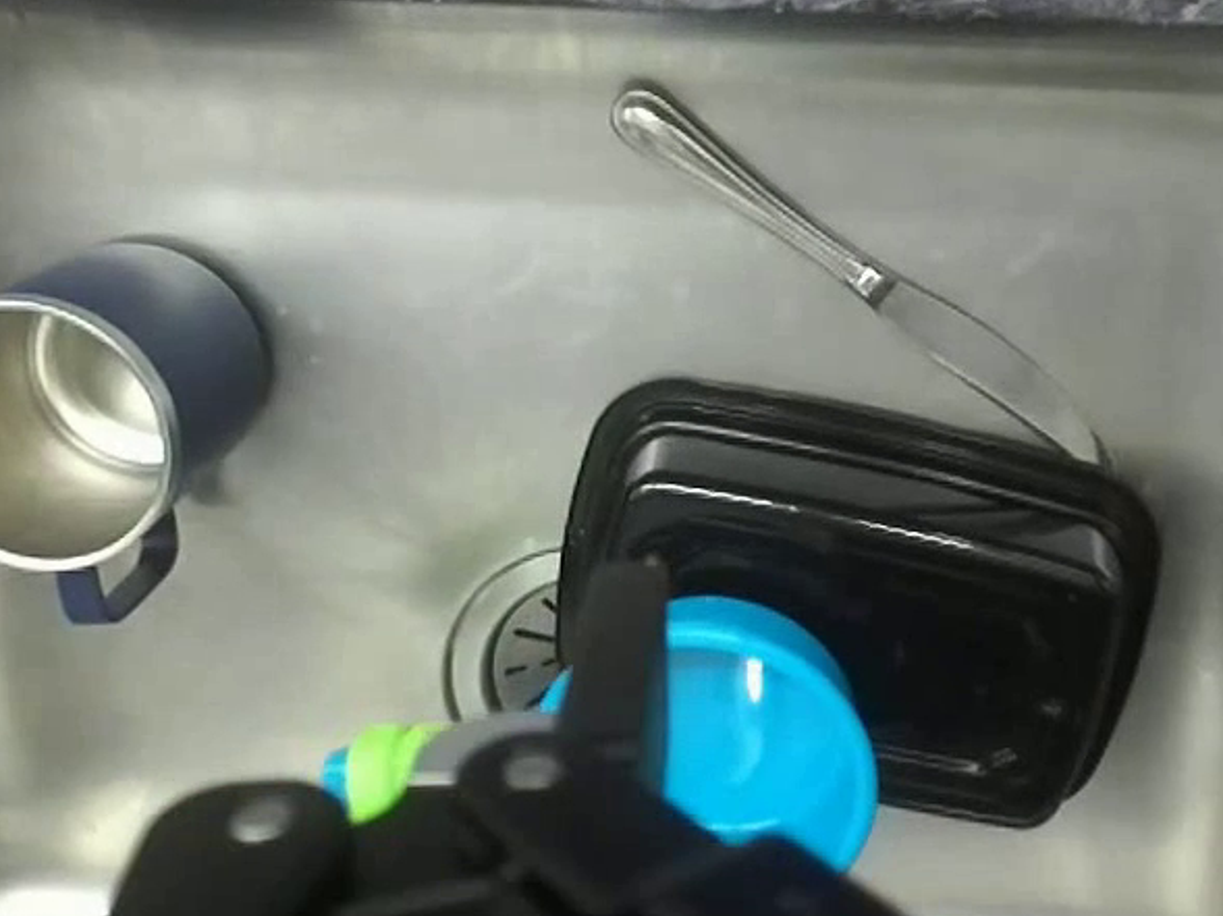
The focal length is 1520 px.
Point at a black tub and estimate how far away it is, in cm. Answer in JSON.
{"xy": [908, 620], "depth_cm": 53.9}
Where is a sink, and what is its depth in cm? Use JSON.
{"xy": [412, 217], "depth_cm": 54.3}
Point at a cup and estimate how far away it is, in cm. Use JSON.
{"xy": [206, 343], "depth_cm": 50.9}
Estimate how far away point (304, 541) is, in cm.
58.8
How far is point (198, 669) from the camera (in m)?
0.61
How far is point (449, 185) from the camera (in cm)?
53.8
